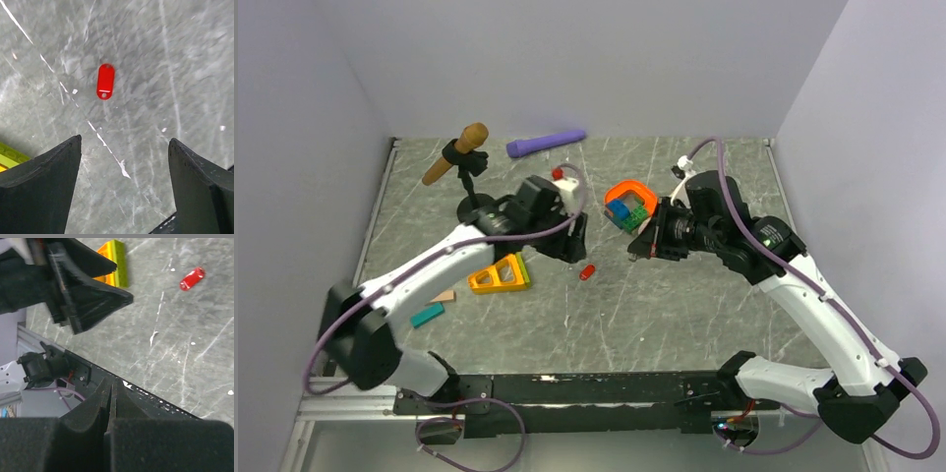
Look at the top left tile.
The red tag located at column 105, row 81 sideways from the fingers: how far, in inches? 1.3 inches left
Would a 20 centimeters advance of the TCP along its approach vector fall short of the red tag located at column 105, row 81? nope
